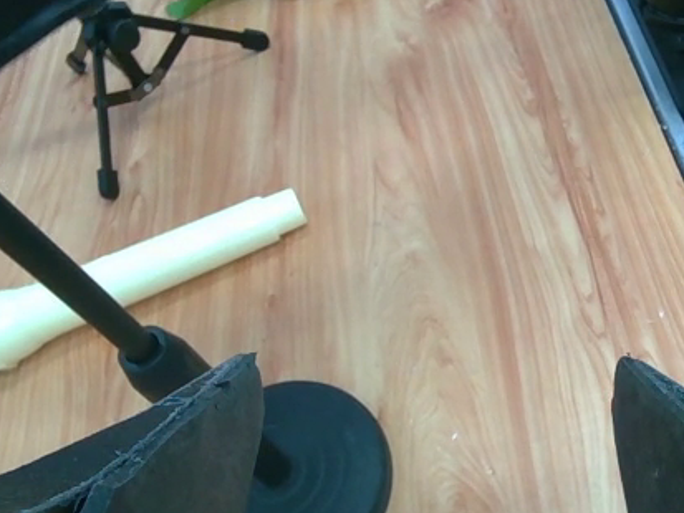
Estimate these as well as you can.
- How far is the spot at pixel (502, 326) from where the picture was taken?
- about 390 millimetres
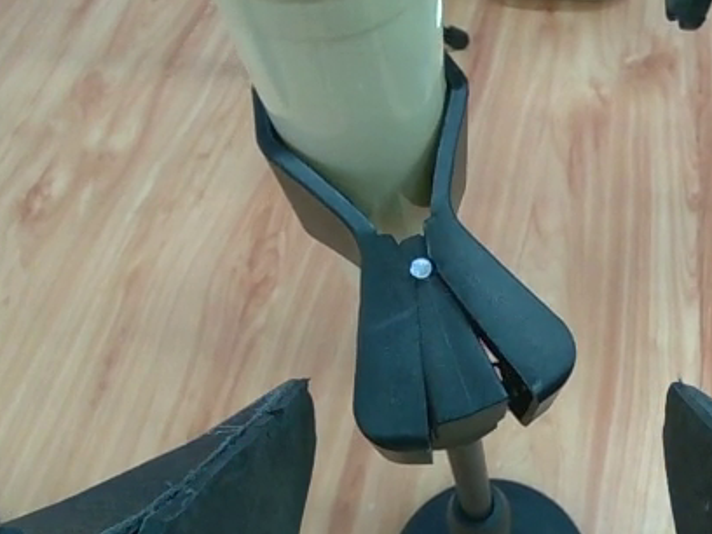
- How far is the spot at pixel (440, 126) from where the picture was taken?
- about 151 millimetres
